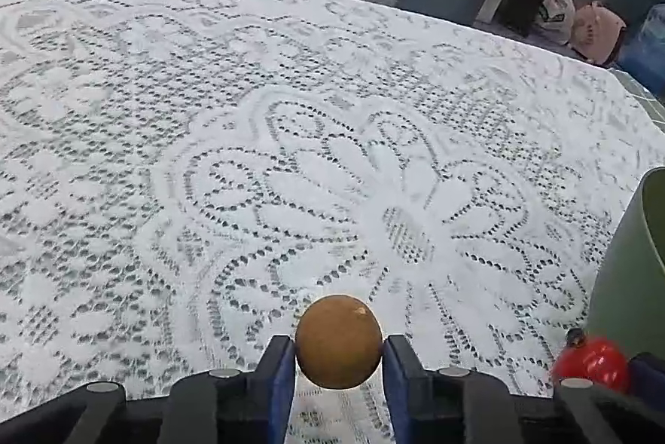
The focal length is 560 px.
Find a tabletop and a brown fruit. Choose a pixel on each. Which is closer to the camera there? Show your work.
Tabletop: at (39, 165), depth ≈ 23.1 cm
Brown fruit: at (338, 341), depth ≈ 15.0 cm
Depths: 15.0 < 23.1
Closer: brown fruit
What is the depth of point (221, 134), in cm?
29.4
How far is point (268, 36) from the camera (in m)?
0.392
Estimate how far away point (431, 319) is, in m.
0.252
